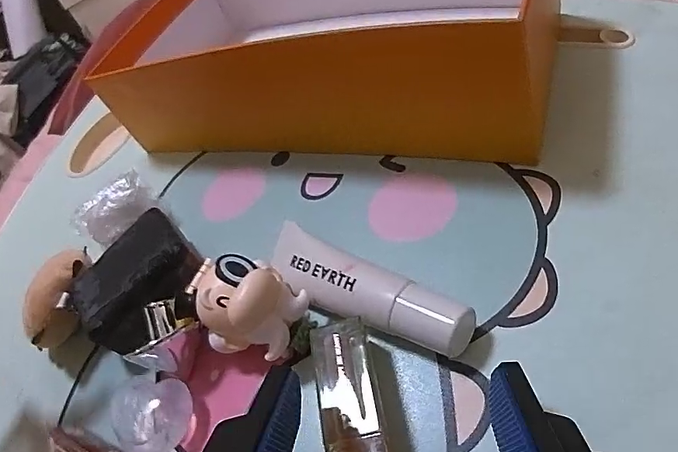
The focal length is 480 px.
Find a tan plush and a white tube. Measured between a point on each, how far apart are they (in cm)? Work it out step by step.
Tan plush: at (50, 288), depth ~ 17.6 cm
White tube: at (372, 288), depth ~ 15.0 cm
Gap across the image ~ 15.0 cm
Depth gap = 17.6 - 15.0 = 2.6 cm
Straight-line distance = sqrt(gap across the image**2 + depth gap**2) = sqrt(15.0**2 + 2.6**2) = 15.2 cm
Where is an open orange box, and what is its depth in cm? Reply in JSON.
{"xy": [333, 98], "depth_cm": 18.3}
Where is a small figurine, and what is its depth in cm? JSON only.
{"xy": [248, 304], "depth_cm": 14.4}
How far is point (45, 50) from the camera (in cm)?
134.1
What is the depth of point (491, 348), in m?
0.147
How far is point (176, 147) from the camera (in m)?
0.255
